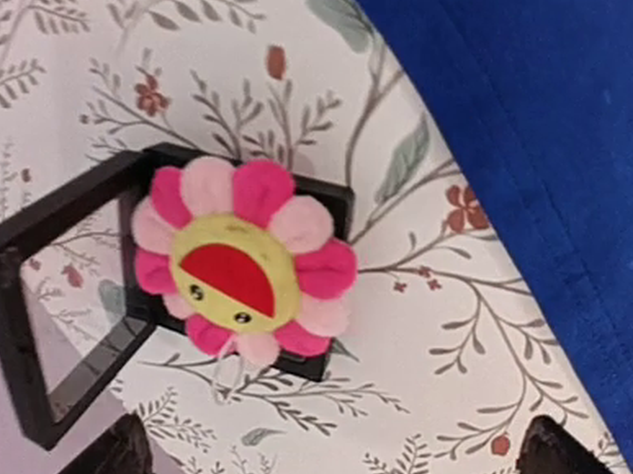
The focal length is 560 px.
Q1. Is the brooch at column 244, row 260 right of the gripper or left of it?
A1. left

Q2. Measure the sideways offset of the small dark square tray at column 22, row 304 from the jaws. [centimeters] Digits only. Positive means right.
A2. -7.6

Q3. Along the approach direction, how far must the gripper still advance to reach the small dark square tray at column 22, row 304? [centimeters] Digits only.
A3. 3.0

